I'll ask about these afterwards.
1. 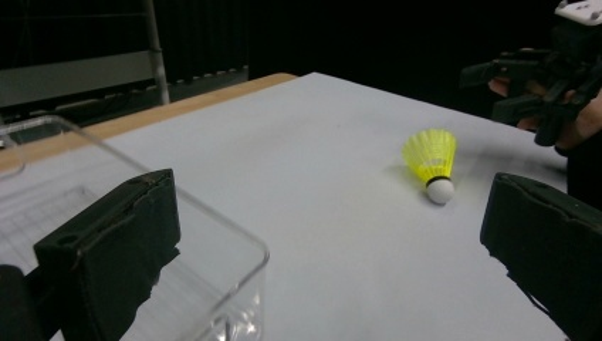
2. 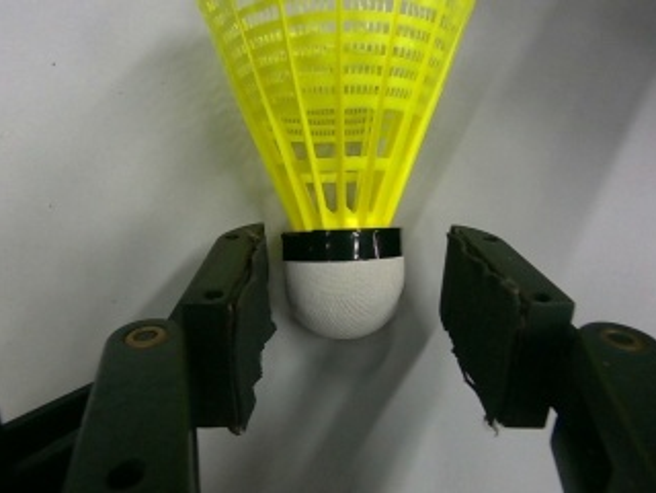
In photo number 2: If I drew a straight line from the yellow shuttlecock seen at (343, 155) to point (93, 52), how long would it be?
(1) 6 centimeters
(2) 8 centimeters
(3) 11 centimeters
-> 2
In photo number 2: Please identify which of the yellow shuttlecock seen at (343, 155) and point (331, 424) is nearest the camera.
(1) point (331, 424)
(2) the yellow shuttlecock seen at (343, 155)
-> 2
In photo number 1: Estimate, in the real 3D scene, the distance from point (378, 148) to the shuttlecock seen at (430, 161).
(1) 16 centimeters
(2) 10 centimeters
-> 2
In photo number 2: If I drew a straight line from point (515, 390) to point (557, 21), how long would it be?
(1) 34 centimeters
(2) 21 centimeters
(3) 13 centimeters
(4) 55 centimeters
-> 3
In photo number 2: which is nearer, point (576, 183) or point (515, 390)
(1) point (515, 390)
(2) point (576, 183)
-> 1
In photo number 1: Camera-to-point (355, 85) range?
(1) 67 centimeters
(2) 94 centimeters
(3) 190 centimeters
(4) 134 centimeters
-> 1
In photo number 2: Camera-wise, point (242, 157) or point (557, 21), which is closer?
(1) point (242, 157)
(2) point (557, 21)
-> 1
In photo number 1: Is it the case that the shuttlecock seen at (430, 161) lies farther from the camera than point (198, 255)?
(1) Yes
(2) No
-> 1
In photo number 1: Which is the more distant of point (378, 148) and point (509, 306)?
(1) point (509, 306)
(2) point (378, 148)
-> 2
